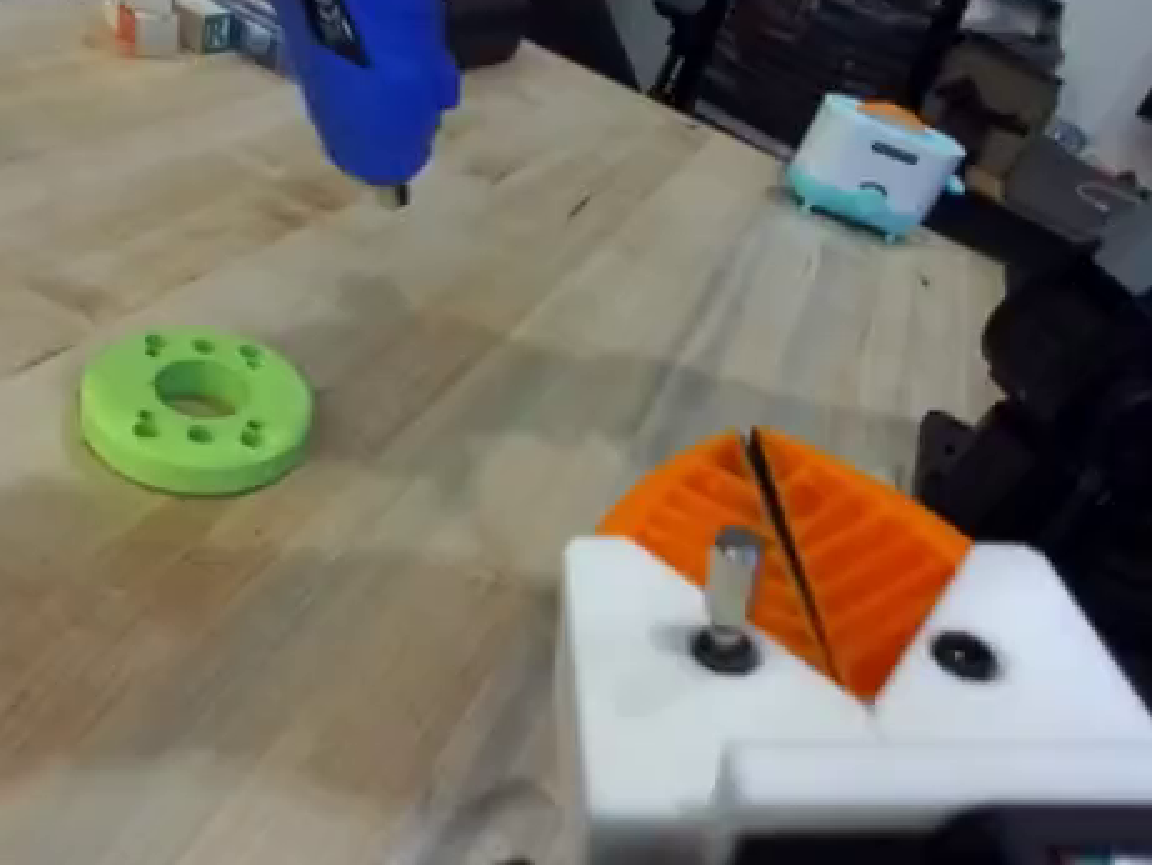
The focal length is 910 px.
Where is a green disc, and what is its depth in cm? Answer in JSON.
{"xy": [193, 393], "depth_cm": 38.4}
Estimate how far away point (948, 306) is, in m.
0.761
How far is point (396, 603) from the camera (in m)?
0.340
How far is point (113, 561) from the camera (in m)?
0.315
